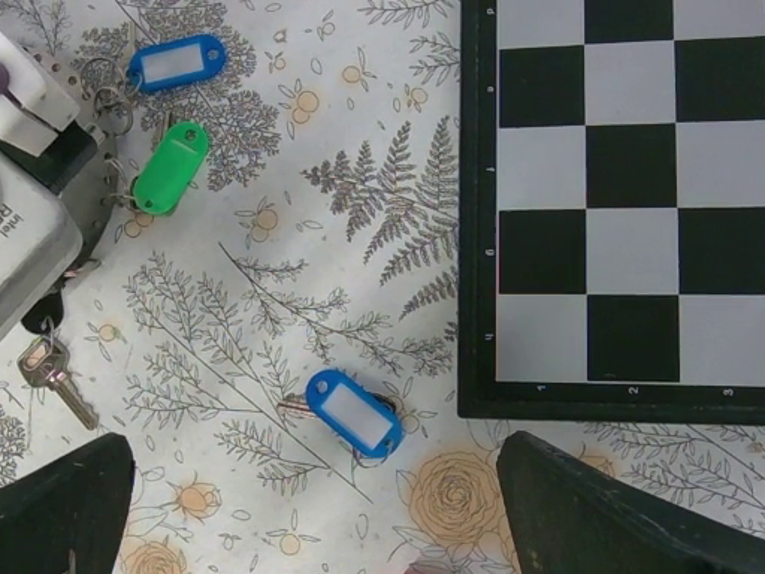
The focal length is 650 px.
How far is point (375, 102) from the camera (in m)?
0.302
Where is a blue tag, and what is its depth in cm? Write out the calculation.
Pixel: (350, 410)
Opposite edges: (314, 377), (394, 449)
Size in pixels = √((394 - 314)² + (449 - 377)²) = 108 px
True size ≈ 4.8 cm
Depth = focal length × true size / size in pixels = 650 × 4.8 / 108 = 28.9 cm
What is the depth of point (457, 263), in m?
0.273
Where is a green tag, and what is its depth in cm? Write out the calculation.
Pixel: (160, 186)
Opposite edges: (144, 211), (200, 124)
Size in pixels = √((200 - 144)² + (211 - 124)²) = 103 px
True size ≈ 5.0 cm
Depth = focal length × true size / size in pixels = 650 × 5.0 / 103 = 31.6 cm
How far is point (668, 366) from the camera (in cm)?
25.4
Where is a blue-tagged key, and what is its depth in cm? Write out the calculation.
Pixel: (174, 63)
Opposite edges: (129, 74), (224, 52)
Size in pixels = √((224 - 129)² + (74 - 52)²) = 98 px
True size ≈ 4.8 cm
Depth = focal length × true size / size in pixels = 650 × 4.8 / 98 = 31.8 cm
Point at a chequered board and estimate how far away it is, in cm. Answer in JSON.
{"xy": [710, 150], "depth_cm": 25.9}
